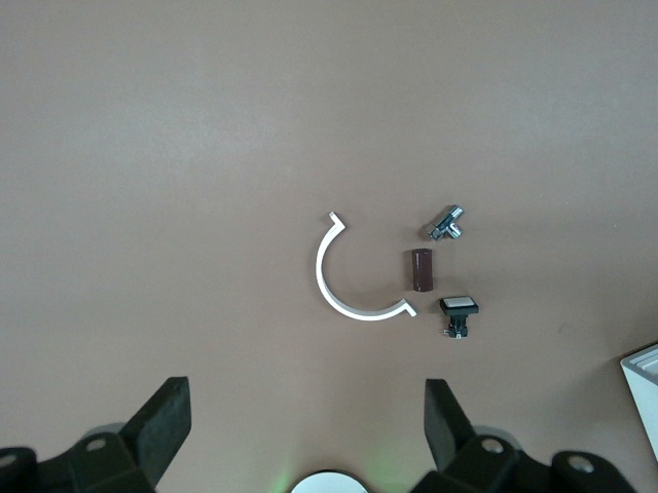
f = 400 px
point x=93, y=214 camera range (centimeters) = 58.9
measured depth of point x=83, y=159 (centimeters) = 57.4
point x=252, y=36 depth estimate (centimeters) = 54.6
